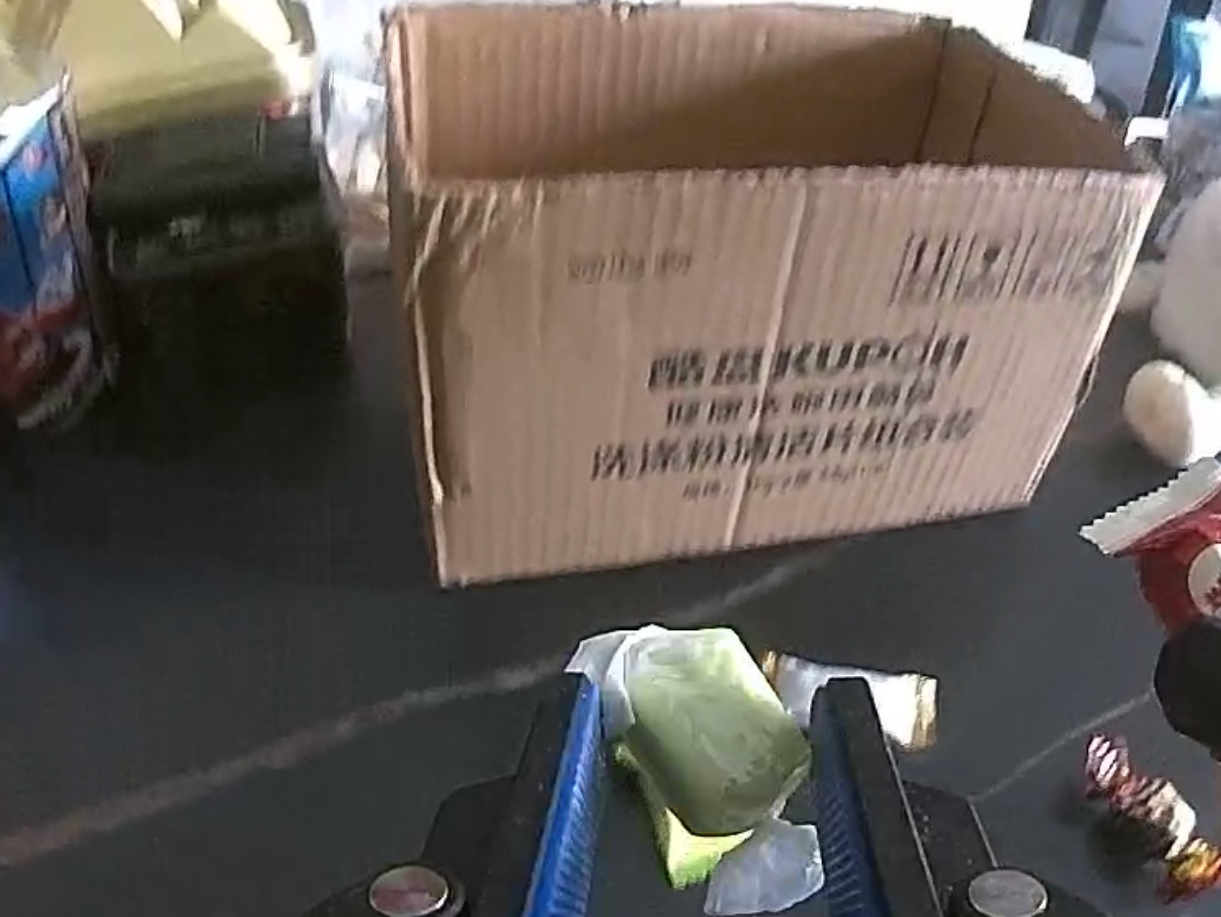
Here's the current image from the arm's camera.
**If you measured both the cardboard box at <730, 280> and the pale green snack pack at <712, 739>, which would turn out narrower?**
the pale green snack pack

**Judging by the photo, is the red snack packet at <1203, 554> more to the left or more to the right than the cardboard box at <730, 280>?**
right

**Judging by the image, which way, down or up, should the pale green snack pack go to reach the cardboard box at <730, 280>?**
up

**Is the red snack packet to the left or right of the pale green snack pack in the image?**
right

**to bring the red snack packet to the cardboard box at <730, 280>, closer to camera or farther from camera?**
farther

